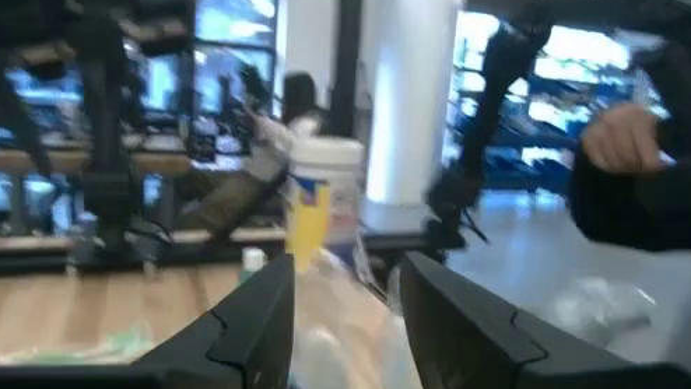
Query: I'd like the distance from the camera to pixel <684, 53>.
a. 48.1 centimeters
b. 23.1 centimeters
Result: a.
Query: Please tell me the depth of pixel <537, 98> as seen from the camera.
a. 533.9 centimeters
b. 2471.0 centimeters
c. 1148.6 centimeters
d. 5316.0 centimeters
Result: a.
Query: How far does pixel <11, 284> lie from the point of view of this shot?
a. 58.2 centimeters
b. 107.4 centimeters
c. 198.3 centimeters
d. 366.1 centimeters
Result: a.
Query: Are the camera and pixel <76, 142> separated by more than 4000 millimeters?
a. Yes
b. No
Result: b.
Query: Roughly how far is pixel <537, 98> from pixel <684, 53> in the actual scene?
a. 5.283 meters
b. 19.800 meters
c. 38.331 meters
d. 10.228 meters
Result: a.
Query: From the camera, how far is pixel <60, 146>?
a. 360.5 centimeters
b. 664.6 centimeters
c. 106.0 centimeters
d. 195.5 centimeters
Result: d.
